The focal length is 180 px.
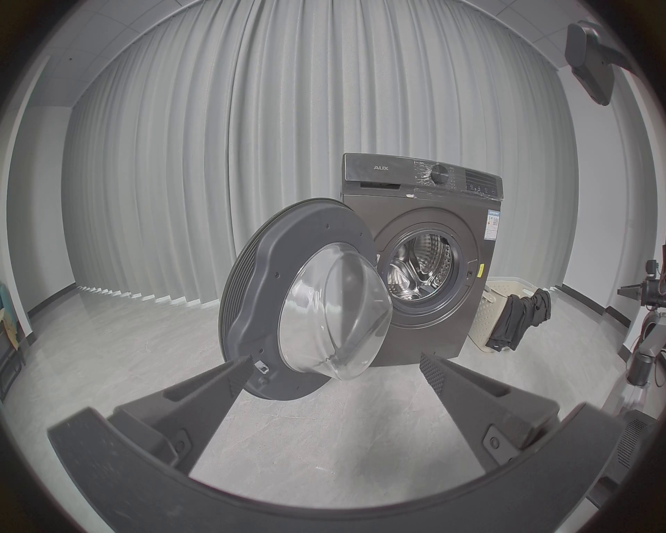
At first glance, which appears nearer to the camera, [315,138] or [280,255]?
[280,255]

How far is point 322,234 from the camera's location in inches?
12.37

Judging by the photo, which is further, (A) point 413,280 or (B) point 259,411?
(A) point 413,280

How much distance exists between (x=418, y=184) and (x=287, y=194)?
750mm

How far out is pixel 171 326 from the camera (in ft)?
3.041

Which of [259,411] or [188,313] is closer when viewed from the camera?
[259,411]

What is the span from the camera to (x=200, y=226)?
1016 mm

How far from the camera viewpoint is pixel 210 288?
3.775ft

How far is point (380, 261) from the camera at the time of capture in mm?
584

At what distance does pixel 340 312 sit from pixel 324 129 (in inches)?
40.38

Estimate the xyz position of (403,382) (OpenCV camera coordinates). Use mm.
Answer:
(307, 502, 660)

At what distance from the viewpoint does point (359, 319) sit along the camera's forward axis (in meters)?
0.320

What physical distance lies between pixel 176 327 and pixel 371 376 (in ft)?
4.024

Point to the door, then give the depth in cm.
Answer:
(312, 298), 28.3 cm

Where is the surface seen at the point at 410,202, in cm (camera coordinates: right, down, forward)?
(23.9, -19.5, 51.0)

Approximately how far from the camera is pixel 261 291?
23.6 cm

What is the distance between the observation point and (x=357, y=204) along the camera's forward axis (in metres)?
0.521

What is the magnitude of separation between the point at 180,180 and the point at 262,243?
1224 mm
